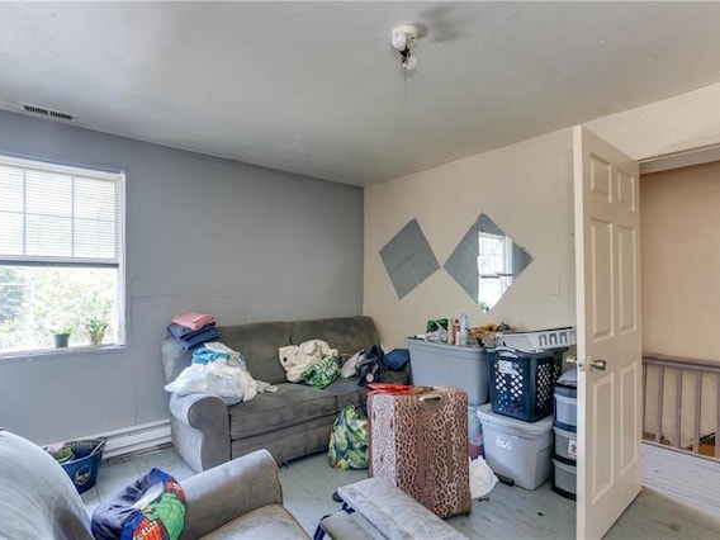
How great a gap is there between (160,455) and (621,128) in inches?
160

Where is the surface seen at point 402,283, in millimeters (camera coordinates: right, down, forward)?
(454, 143, 4059)

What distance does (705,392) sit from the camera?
3.14 metres

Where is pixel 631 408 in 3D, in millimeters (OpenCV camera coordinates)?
(1644, 840, 2314)

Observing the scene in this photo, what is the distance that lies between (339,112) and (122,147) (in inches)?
69.9

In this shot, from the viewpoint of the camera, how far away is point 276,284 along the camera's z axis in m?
3.78

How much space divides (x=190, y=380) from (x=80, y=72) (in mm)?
1928

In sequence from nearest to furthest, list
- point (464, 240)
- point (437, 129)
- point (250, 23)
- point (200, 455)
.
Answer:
point (250, 23) → point (200, 455) → point (437, 129) → point (464, 240)

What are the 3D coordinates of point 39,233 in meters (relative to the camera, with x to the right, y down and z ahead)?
(-2.25, -0.25, 2.61)

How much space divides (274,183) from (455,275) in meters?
2.00

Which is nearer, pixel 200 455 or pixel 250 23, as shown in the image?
pixel 250 23

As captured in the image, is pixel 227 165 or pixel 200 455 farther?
pixel 227 165

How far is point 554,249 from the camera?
2875 mm

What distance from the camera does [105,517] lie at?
1.14m

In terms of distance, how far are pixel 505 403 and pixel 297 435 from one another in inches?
59.0

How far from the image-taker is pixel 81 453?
2513 mm

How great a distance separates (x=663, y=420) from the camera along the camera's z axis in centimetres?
331

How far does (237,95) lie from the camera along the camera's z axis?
229cm

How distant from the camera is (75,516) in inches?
41.1

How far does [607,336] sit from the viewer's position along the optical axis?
6.73ft

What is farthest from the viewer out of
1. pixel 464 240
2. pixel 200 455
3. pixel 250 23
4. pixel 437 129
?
pixel 464 240

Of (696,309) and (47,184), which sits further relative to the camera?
(696,309)

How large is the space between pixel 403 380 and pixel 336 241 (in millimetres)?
1721
